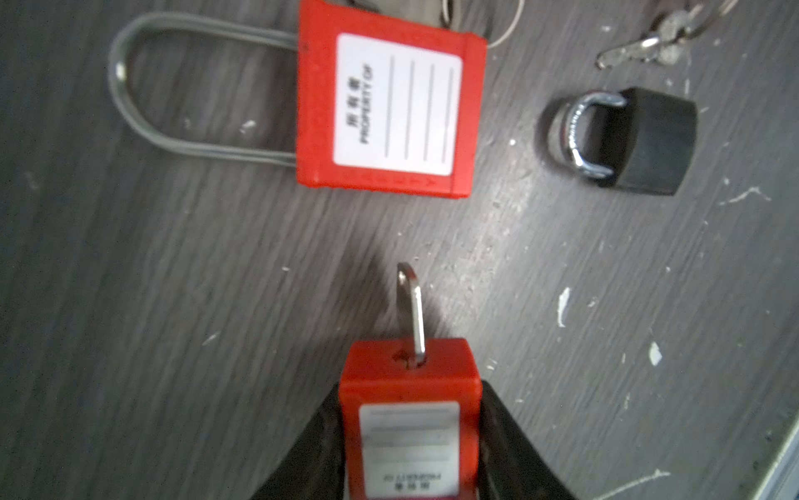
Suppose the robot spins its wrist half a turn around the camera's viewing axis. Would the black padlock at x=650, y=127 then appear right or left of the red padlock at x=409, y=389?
left
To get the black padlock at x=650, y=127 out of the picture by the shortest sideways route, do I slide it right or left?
right
